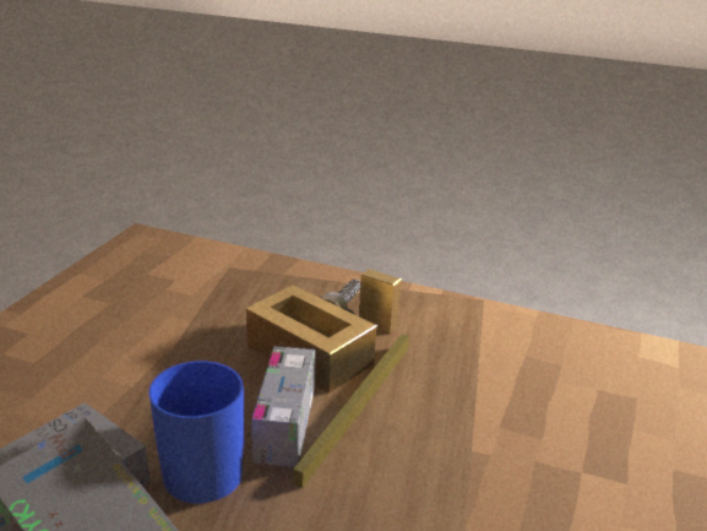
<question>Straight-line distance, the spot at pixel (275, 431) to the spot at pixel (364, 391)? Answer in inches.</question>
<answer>4.3</answer>
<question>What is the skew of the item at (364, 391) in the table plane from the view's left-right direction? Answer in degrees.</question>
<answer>65</answer>
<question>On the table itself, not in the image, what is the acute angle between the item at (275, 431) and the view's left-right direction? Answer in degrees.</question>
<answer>85</answer>
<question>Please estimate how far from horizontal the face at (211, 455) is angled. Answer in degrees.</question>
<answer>88</answer>
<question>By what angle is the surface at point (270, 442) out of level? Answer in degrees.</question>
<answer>90</answer>
